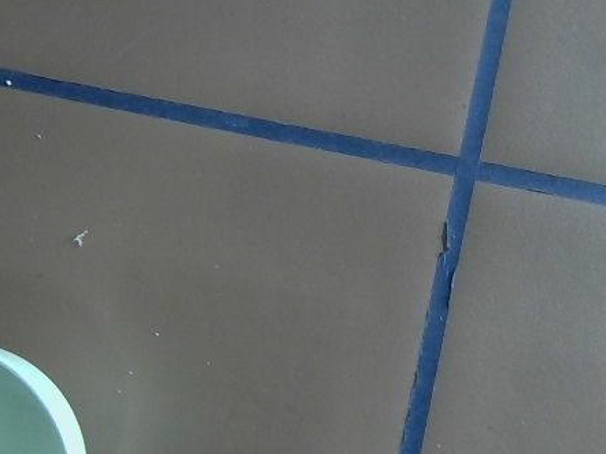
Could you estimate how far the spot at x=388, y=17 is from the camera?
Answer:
12.9 in, roughly.
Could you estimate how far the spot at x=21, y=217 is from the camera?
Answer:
13.4 in, roughly.
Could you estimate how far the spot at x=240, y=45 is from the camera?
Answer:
13.1 in, roughly.
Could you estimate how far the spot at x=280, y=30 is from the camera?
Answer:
13.1 in, roughly.
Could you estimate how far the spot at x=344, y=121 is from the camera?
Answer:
13.0 in, roughly.
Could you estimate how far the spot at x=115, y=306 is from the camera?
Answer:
13.2 in, roughly.
